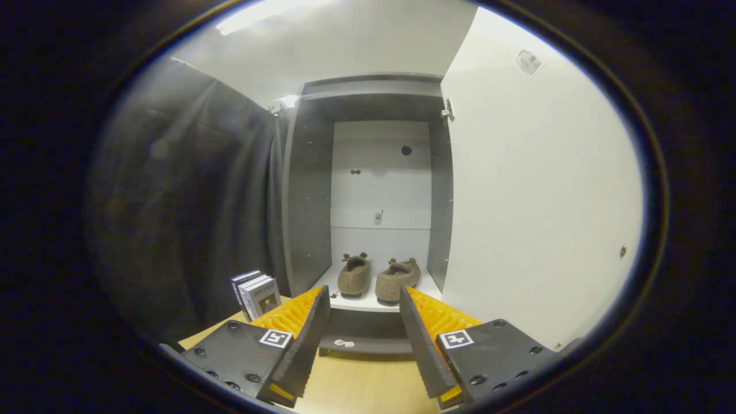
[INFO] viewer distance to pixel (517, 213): 16 centimeters
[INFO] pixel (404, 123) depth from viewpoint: 61 centimeters
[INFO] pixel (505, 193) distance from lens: 19 centimeters
